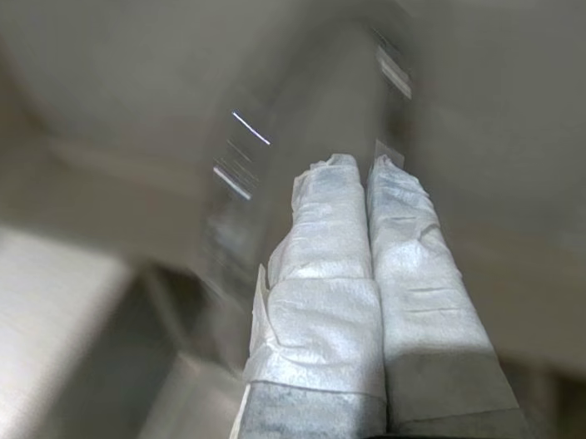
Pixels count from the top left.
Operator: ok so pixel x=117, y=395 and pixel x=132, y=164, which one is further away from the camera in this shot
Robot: Pixel x=132, y=164.
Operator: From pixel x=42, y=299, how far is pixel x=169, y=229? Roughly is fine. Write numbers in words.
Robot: Sixteen centimetres.
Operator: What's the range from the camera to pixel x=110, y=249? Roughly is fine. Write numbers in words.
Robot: Sixty-four centimetres.
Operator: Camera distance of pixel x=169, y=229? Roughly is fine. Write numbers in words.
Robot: Sixty-three centimetres.
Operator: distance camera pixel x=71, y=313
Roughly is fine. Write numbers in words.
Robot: Fifty-eight centimetres.
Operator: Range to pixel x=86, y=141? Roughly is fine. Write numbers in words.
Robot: Sixty-nine centimetres.
